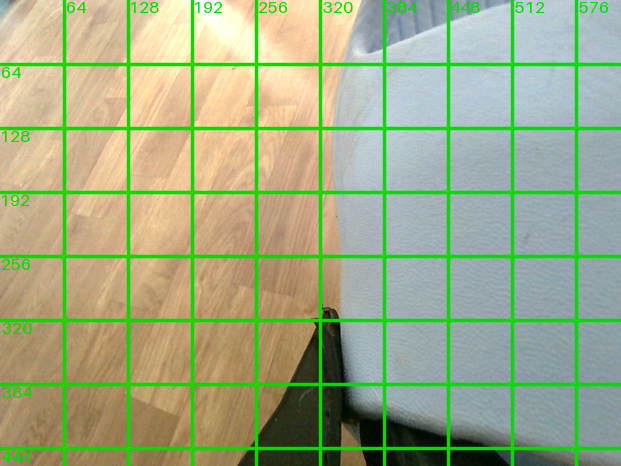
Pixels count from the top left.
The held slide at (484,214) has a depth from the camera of 62 millimetres.
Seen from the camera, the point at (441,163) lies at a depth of 67 millimetres.
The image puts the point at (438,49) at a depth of 76 millimetres.
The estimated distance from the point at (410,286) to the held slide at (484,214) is 17 millimetres.
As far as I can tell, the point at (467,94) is 68 millimetres from the camera.
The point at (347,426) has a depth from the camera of 81 millimetres.
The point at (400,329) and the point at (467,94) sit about 43 millimetres from each other.
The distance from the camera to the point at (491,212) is 62 millimetres.
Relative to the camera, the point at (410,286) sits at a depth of 67 millimetres.
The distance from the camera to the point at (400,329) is 68 millimetres.
